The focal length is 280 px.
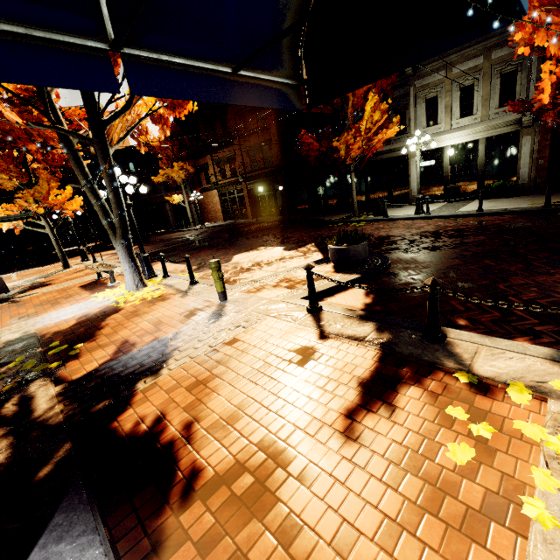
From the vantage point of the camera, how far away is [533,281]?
16.6ft

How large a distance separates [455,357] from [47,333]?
7927mm

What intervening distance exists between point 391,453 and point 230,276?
719cm

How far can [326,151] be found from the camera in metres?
15.5

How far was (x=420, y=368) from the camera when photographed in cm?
318

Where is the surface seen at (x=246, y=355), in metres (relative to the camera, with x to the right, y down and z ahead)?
(-0.49, 1.09, 4.05)

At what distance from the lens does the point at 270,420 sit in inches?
111

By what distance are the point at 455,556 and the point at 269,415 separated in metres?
1.71

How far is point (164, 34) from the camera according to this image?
211 centimetres

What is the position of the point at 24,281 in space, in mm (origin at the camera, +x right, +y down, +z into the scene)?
(-12997, 67, 14219)

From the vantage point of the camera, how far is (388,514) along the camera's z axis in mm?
1879

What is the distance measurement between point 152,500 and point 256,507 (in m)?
0.87

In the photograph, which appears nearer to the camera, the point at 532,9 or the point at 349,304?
the point at 532,9

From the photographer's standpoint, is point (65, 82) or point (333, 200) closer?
point (65, 82)

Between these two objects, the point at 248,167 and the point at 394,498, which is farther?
the point at 248,167

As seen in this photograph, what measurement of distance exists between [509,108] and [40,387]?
1530 cm

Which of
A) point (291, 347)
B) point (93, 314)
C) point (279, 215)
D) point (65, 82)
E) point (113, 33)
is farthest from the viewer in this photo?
point (279, 215)

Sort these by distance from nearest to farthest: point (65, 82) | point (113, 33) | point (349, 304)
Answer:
point (65, 82) < point (113, 33) < point (349, 304)

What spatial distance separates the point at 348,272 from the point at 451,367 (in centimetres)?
393

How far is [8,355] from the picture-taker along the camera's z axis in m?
5.46

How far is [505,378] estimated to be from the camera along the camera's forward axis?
9.21 ft

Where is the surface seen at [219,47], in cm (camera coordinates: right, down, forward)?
(-53, -201, 242)

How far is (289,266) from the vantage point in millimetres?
8883
